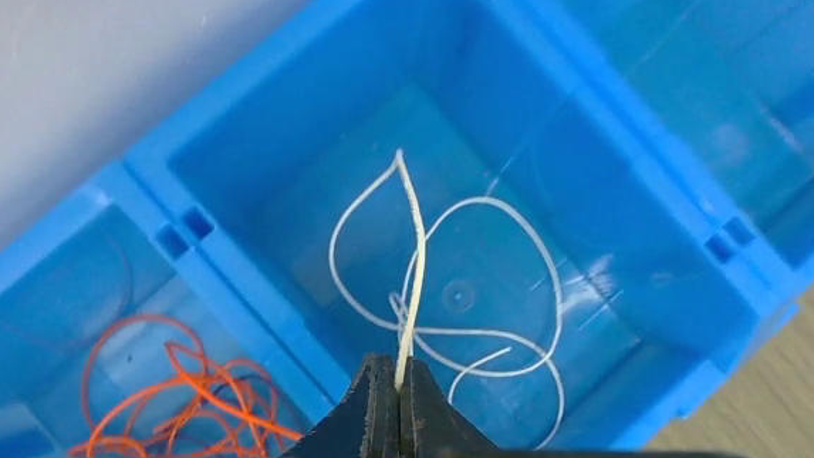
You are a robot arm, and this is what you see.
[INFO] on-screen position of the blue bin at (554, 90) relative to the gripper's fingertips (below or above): above
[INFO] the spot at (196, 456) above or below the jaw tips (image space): below
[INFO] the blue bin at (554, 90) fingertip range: 0.136m
